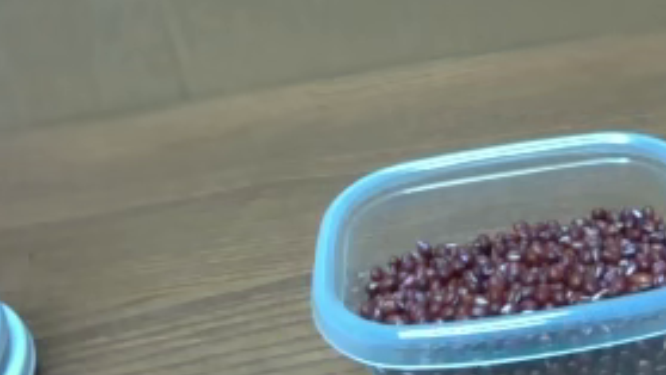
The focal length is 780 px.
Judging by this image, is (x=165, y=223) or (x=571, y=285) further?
(x=165, y=223)

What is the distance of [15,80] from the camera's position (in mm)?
665

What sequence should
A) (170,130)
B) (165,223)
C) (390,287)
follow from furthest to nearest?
(170,130) > (165,223) > (390,287)

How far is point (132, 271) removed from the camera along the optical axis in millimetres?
459

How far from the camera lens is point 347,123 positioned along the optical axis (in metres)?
0.564

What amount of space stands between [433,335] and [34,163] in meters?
0.445

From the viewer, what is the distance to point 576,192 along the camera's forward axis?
0.342 meters

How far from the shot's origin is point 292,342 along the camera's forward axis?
37.8cm

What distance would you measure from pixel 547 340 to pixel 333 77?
0.419m

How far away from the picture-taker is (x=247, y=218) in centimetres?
48.0

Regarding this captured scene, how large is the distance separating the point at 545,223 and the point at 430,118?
0.668 feet

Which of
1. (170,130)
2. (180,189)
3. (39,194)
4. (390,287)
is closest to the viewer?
(390,287)

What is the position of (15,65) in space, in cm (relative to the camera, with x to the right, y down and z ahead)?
(-25.5, -10.0, 65.7)

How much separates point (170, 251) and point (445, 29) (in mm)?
289

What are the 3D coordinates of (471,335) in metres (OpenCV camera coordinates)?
(0.046, 0.049, 0.254)

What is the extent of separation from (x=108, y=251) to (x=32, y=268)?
4.6cm

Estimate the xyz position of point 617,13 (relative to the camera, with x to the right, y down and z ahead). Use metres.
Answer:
(0.230, -0.141, 0.600)

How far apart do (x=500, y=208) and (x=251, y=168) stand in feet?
0.742

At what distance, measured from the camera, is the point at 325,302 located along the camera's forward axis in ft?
0.926

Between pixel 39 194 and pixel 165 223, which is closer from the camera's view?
pixel 165 223

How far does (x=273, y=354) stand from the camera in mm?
373

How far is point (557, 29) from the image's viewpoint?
2.004ft
